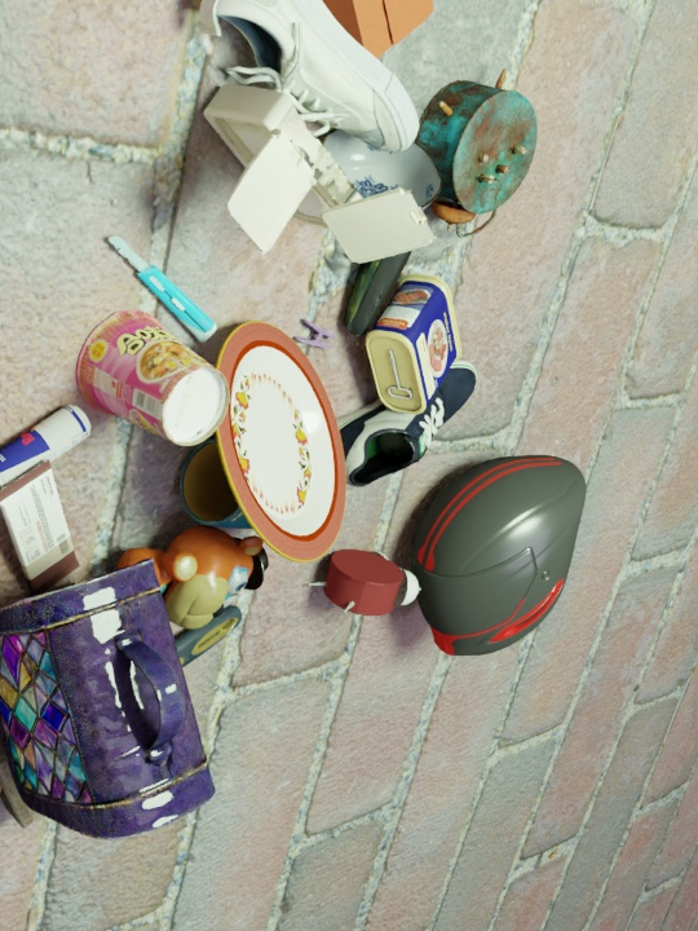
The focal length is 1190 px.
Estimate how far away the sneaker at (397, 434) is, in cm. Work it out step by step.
Edges: (343, 447), (476, 383)
Physical size across the line of sight ≈ 15.9 cm
Size in the image = √((476 - 343)² + (447 - 383)²) = 148 px
Distance = focal length × physical size / size in the image = 1190 × 15.9 / 148 = 127.8 cm
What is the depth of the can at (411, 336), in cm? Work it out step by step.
Edges: (448, 288), (378, 399)
Physical size across the line of sight ≈ 13.5 cm
Size in the image = √((448 - 378)² + (399 - 288)²) = 131 px
Distance = focal length × physical size / size in the image = 1190 × 13.5 / 131 = 122.6 cm
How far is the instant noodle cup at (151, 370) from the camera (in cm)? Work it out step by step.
Edges: (82, 343), (226, 408)
Physical size across the line of sight ≈ 13.4 cm
Size in the image = √((226 - 82)² + (408 - 343)²) = 158 px
Distance = focal length × physical size / size in the image = 1190 × 13.4 / 158 = 100.9 cm
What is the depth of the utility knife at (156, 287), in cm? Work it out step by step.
Edges: (110, 235), (211, 337)
Physical size across the line of sight ≈ 12.4 cm
Size in the image = √((211 - 110)² + (337 - 235)²) = 144 px
Distance = focal length × physical size / size in the image = 1190 × 12.4 / 144 = 102.5 cm
